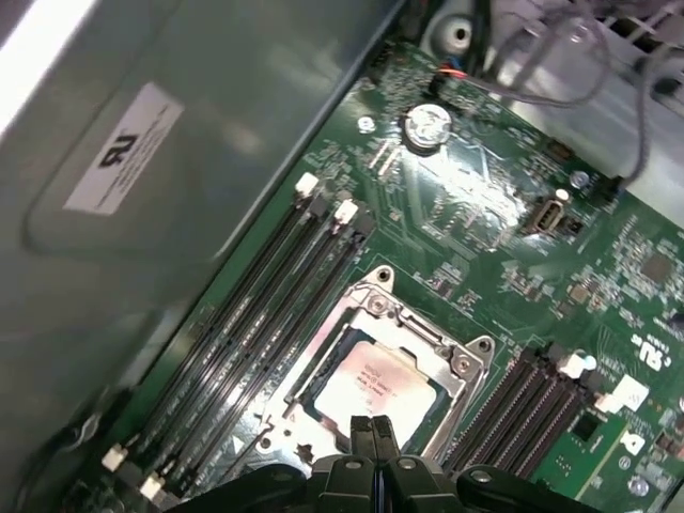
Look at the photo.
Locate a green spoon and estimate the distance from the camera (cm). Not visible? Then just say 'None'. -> None
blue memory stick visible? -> no
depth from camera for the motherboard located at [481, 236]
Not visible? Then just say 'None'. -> 19.2 centimeters
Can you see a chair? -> no
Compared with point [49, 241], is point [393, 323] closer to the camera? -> no
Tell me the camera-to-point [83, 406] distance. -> 17.0 centimeters
